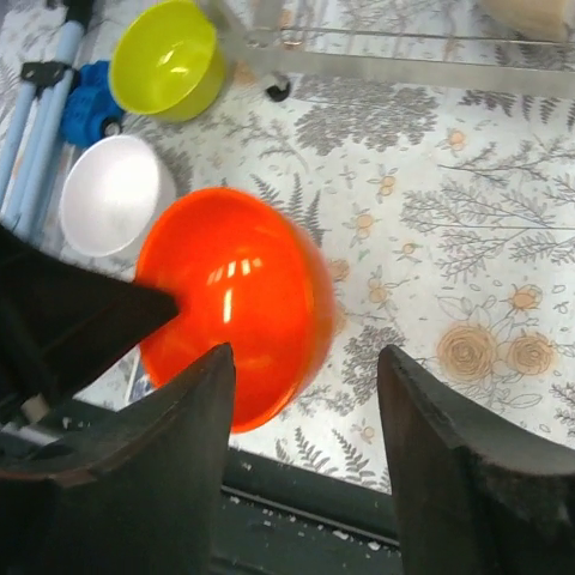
the yellow-green bowl near (167, 68) depth along approach from the gripper tips: 409 mm
fingertips to the white bowl near (117, 194): 404 mm
left or right from the gripper to the orange bowl near (230, 256): Left
lateral correction for the yellow-green bowl near (167, 68): Left
camera depth of the orange bowl near (230, 256): 268 mm
